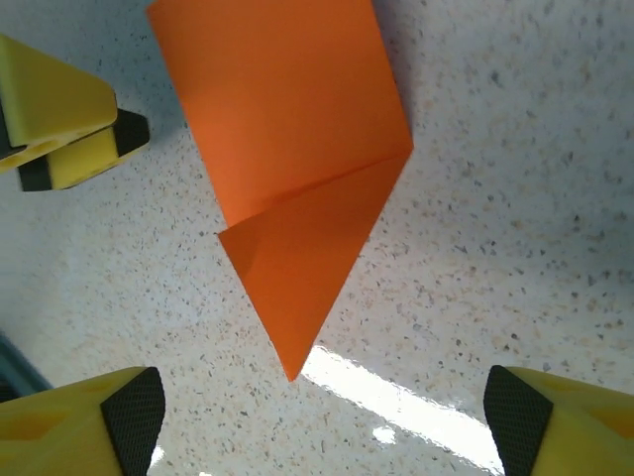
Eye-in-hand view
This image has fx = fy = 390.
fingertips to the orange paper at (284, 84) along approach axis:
4 inches
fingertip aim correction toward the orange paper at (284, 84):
left 1 inch; up 2 inches
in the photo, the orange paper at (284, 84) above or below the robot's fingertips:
above
